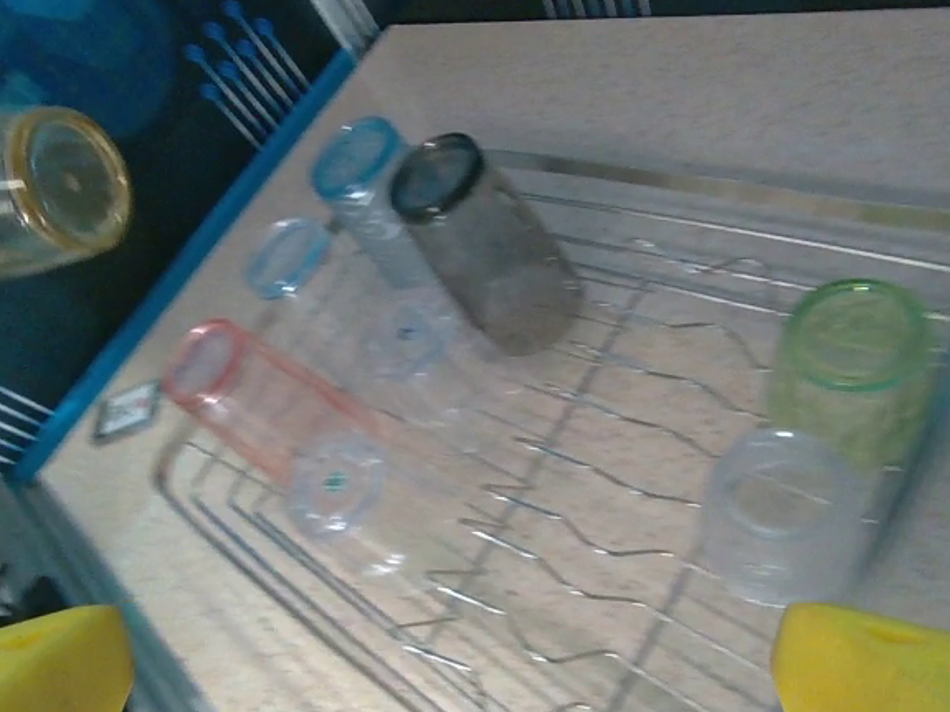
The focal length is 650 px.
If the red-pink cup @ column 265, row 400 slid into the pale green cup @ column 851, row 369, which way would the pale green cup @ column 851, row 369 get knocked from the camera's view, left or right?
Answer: right
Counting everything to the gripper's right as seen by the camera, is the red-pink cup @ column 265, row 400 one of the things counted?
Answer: no
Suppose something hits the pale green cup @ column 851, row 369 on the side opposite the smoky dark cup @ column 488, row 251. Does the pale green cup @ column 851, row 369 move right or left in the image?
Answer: left
